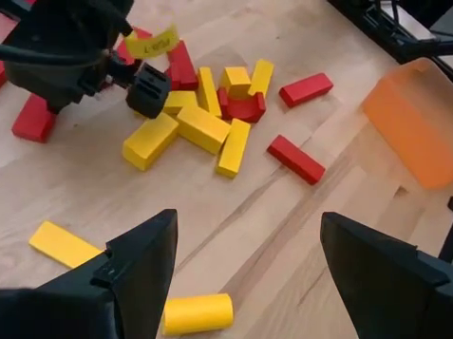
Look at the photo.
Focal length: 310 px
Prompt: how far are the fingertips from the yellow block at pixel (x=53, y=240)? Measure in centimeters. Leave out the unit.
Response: 23.2

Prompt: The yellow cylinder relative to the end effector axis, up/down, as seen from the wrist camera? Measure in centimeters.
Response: down by 15.2

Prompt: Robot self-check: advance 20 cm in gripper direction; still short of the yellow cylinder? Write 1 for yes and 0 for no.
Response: 0

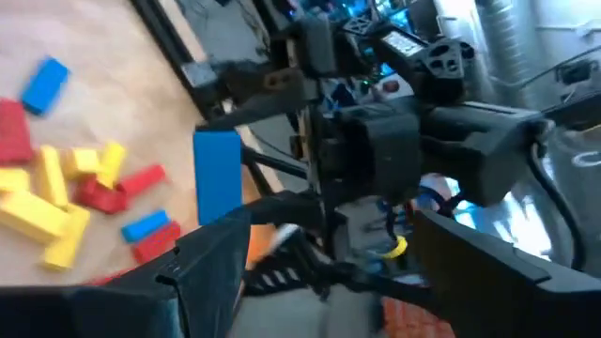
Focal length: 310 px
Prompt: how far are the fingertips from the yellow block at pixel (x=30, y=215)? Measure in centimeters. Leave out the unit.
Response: 37.1

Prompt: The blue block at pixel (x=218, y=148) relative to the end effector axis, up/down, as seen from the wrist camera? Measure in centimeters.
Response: up by 0.4

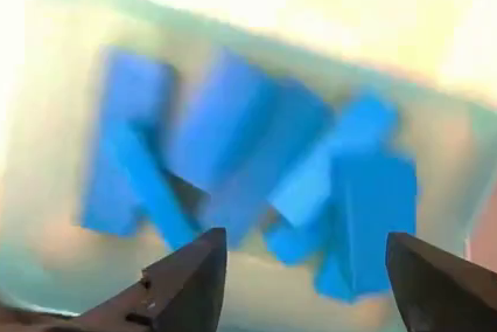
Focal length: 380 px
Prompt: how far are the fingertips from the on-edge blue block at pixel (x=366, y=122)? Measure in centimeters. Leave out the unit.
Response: 10.7

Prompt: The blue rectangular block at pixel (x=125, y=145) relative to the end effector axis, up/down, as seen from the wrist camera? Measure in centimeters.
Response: up by 1.3

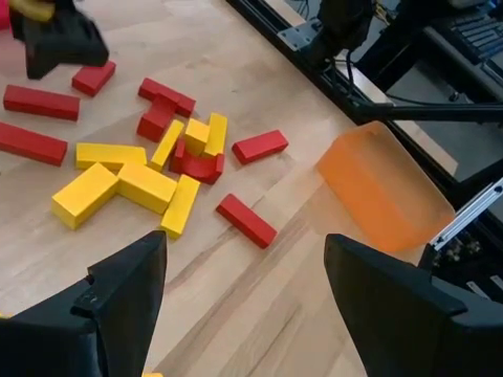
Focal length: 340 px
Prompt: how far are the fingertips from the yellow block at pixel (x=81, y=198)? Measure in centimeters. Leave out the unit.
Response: 25.1

